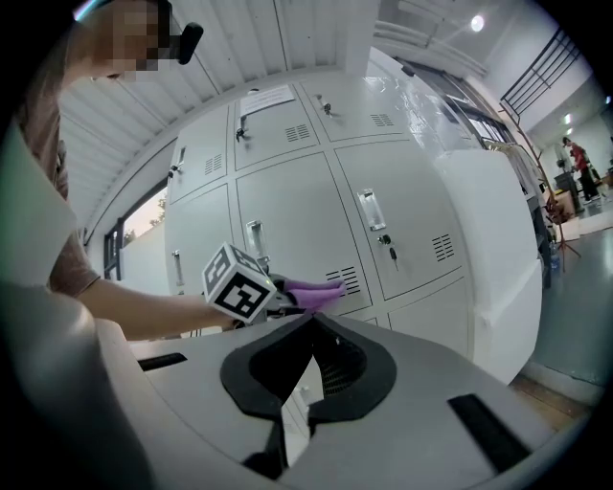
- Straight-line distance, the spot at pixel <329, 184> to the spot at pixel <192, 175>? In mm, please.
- About 462 mm, straight-line.
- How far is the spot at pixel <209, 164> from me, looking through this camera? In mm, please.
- It's about 386 mm away.
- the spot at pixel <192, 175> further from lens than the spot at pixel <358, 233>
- yep
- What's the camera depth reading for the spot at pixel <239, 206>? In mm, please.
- That's 355 mm.
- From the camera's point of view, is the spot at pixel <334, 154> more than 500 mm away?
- nope
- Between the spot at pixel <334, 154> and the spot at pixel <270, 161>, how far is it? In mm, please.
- approx 180 mm
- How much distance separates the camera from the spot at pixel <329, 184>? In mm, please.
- The camera is 348 mm from the spot at pixel <329, 184>.
